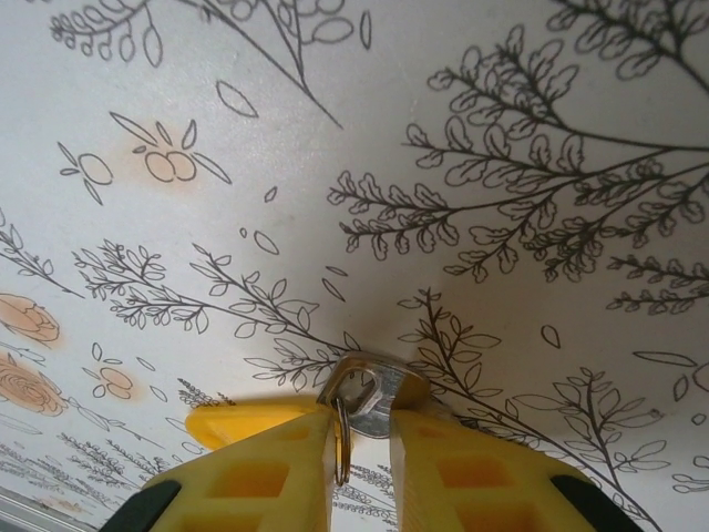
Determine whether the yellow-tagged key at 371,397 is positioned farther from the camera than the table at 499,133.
Yes
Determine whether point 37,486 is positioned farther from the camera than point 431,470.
Yes
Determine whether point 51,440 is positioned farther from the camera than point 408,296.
Yes
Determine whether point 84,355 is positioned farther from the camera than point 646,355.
Yes
